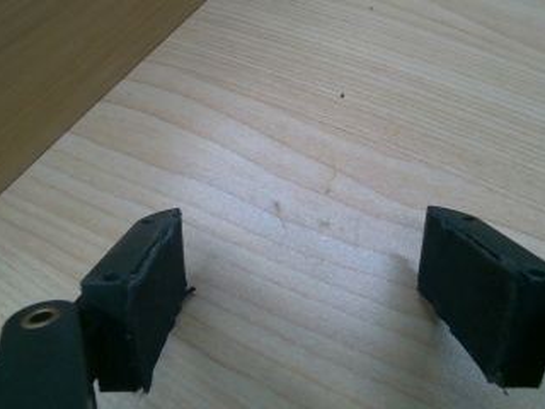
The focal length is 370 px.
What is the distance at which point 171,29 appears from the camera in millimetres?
161

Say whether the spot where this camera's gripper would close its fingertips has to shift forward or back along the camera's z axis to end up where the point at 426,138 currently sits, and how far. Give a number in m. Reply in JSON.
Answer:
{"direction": "forward", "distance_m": 0.020}

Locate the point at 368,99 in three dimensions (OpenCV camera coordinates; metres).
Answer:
(0.037, -0.040, 0.142)

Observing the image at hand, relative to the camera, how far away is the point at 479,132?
5.28 inches

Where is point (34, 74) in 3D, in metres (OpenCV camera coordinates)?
(-0.074, -0.041, 0.114)

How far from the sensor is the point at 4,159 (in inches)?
4.57

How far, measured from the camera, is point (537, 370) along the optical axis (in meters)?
0.065

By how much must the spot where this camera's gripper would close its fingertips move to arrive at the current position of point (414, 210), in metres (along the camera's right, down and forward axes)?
(0.037, -0.005, 0.005)

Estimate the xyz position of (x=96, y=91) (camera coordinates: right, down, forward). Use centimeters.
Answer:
(-6.6, -4.3, 13.8)

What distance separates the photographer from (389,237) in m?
0.113

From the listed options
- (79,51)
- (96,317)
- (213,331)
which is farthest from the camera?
(79,51)

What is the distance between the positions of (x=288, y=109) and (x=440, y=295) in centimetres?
8.5

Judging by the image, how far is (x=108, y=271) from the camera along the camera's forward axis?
6.2cm

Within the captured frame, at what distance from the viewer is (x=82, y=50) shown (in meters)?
0.126

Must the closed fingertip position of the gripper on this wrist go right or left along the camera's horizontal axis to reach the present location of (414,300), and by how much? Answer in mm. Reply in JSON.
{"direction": "right", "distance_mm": 31}

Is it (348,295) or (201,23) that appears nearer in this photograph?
(348,295)

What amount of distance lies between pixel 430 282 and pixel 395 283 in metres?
0.012

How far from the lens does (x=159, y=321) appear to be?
0.236ft

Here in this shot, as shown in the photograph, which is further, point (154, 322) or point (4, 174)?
point (4, 174)

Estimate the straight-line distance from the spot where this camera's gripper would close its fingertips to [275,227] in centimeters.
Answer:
0.8

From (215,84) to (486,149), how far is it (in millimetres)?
103

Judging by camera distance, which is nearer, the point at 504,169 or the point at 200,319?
the point at 200,319

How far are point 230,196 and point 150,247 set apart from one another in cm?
5.1

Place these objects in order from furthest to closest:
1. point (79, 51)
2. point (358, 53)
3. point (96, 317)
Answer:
1. point (358, 53)
2. point (79, 51)
3. point (96, 317)

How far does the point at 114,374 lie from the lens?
0.063 m

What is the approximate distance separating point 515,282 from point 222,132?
0.101 meters

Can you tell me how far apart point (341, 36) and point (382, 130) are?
2.15 inches
